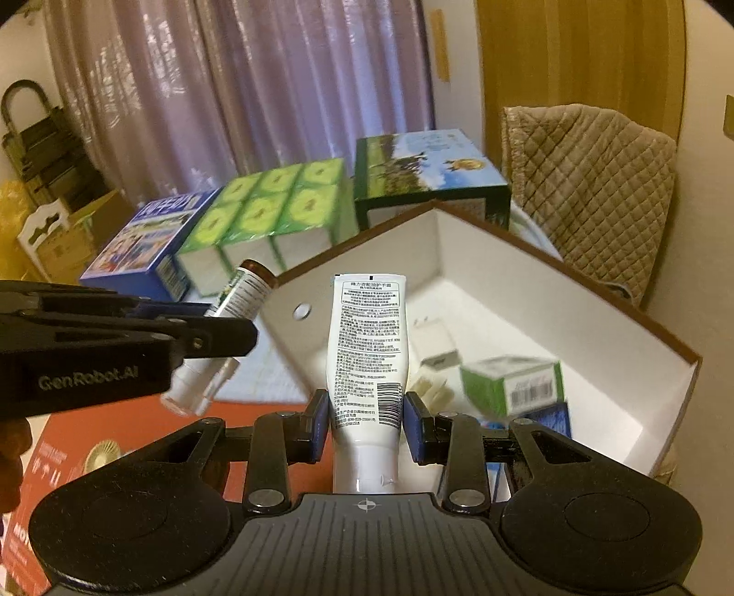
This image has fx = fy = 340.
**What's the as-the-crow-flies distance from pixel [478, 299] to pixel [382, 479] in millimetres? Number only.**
332

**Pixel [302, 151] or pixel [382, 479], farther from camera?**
pixel [302, 151]

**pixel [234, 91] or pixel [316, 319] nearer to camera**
pixel [316, 319]

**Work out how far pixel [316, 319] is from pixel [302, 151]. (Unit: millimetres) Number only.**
1285

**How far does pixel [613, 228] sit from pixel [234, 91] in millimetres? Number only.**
1405

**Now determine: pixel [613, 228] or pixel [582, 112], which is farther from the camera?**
pixel [613, 228]

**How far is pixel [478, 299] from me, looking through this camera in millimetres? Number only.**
413

